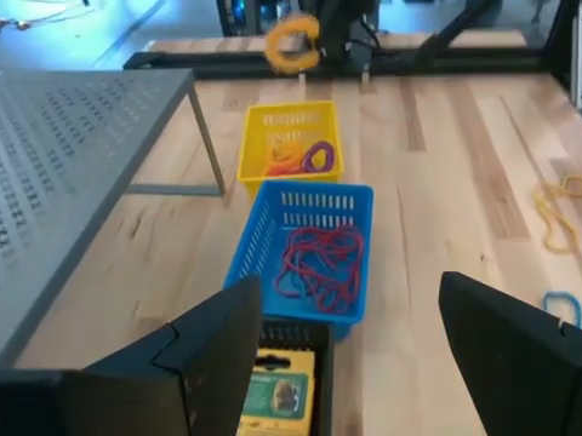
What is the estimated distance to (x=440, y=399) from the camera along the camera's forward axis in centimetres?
29.1

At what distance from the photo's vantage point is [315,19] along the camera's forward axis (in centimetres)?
62.6

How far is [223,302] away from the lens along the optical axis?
8.5cm

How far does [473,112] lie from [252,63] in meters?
0.388

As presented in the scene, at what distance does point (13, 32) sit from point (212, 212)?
13.177 feet

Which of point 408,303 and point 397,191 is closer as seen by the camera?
point 408,303

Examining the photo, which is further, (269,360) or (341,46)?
(341,46)

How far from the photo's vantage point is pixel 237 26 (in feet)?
8.154

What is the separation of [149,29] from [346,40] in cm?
309.5

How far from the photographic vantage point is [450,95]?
0.604 metres

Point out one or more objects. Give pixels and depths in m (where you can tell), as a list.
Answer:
- purple band (317, 154)
- yellow pack (267, 394): 0.298 m

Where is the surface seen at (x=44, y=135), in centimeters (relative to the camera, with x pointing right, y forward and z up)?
(-19.6, 32.7, 6.6)

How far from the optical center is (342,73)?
66.4 centimetres

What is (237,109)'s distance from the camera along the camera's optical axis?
0.632 meters

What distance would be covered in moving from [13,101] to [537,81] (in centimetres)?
70.3

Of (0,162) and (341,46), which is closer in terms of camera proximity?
(0,162)

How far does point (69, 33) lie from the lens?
3319mm

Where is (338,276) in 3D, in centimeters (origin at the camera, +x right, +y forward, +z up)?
(4.7, 38.0, -5.7)
